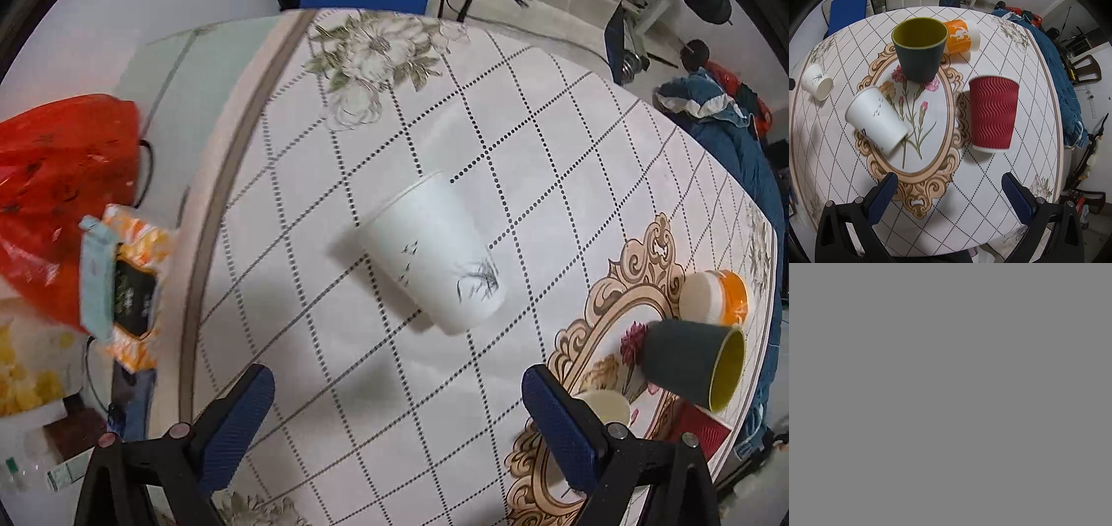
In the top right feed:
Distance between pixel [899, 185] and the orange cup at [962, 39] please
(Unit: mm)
About 279 millimetres.
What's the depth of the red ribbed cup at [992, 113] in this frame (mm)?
About 159 millimetres.
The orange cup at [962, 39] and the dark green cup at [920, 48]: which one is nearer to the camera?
The dark green cup.
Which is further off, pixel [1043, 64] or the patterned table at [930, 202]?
Pixel [1043, 64].
